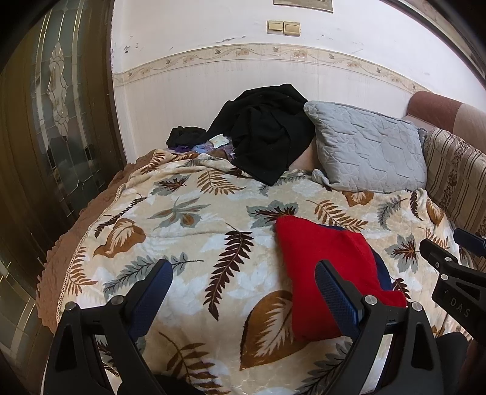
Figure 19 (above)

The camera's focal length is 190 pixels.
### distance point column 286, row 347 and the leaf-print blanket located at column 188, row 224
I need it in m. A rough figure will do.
0.35 meters

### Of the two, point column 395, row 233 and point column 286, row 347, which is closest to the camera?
Point column 286, row 347

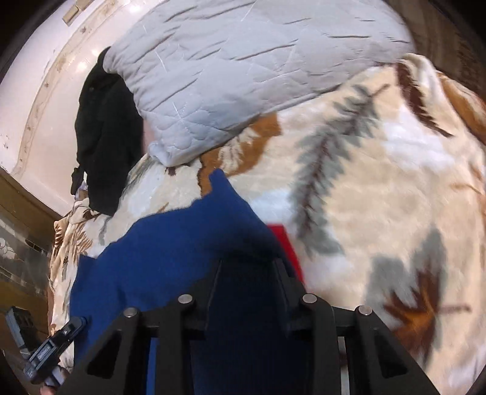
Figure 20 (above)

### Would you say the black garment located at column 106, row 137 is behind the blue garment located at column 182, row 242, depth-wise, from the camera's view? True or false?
True

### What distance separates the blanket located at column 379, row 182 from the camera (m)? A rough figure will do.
0.13 meters

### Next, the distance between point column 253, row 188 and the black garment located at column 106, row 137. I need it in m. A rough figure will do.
0.37 meters

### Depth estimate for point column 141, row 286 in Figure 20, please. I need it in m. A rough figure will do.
0.17 meters

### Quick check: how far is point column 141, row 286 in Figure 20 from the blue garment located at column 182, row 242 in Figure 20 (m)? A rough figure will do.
0.08 meters

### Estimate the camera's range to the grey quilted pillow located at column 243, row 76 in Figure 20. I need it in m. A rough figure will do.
0.18 meters

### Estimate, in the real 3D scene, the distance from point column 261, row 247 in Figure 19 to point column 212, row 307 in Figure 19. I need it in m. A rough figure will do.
0.17 meters

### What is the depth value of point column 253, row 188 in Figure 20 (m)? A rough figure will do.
0.19 meters

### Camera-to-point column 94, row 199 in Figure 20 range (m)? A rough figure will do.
0.36 meters

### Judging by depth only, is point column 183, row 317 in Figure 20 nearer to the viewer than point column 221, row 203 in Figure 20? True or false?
True

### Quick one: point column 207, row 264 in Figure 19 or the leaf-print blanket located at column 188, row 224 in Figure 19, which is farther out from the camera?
The leaf-print blanket located at column 188, row 224 in Figure 19

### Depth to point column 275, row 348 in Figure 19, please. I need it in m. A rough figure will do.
0.22 meters

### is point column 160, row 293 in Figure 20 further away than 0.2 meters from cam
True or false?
False

